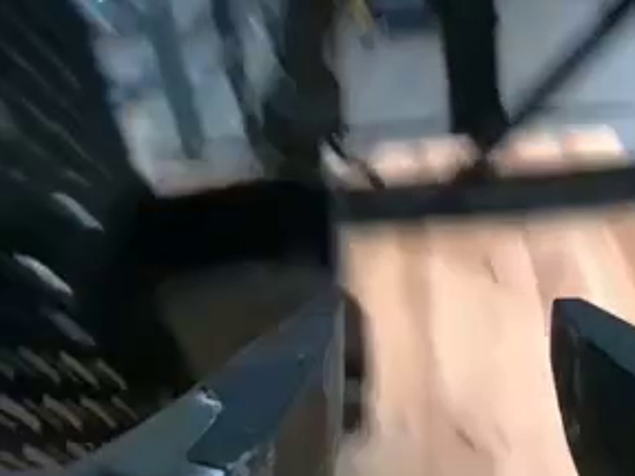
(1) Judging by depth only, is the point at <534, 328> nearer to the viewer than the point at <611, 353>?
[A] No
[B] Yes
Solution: A
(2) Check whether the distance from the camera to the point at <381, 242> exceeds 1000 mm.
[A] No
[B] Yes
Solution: A
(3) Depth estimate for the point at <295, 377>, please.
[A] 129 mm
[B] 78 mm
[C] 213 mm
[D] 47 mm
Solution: B
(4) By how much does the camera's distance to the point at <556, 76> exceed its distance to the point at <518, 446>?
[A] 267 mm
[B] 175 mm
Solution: B
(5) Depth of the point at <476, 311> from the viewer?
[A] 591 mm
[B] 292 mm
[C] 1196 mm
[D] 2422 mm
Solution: A
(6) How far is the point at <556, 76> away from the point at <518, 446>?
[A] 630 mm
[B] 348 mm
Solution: B
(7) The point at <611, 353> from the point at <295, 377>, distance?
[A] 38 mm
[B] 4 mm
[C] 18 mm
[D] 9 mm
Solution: A
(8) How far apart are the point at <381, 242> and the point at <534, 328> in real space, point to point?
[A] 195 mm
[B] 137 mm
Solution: A
